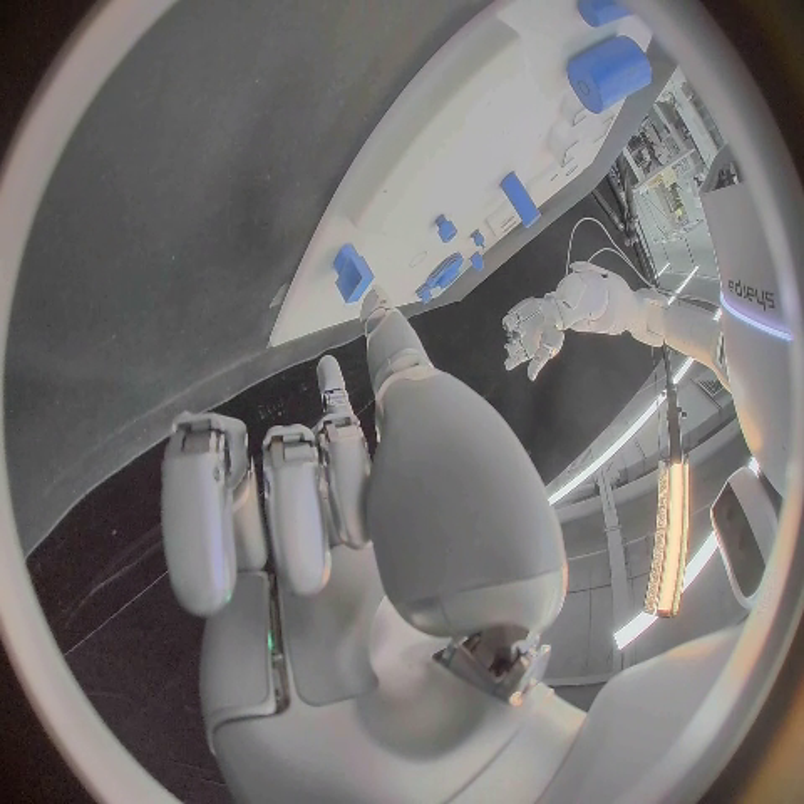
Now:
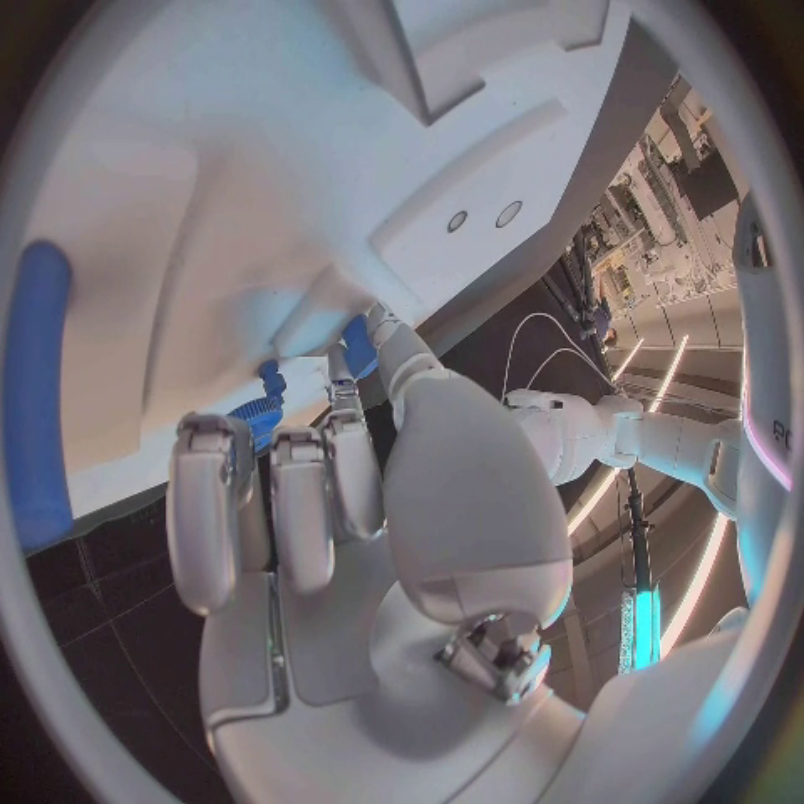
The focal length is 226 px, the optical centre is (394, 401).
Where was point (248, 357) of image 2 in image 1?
[477, 221]
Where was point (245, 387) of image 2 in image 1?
[462, 239]
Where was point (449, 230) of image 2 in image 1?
[550, 178]
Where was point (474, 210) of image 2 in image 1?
[560, 171]
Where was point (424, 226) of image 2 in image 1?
[544, 179]
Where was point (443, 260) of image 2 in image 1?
[544, 189]
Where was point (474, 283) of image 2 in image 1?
[549, 198]
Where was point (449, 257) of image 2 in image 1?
[546, 187]
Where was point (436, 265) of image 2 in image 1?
[541, 191]
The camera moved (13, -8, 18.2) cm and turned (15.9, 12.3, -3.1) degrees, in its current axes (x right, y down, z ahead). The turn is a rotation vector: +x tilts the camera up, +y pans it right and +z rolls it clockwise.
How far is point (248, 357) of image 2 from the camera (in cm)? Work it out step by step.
In image 1: (477, 221)
Lens distortion: too large to triangulate
Depth: about 10.5 cm
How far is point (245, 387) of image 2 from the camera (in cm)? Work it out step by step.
In image 1: (462, 239)
Lens distortion: too large to triangulate
Depth: about 12.7 cm
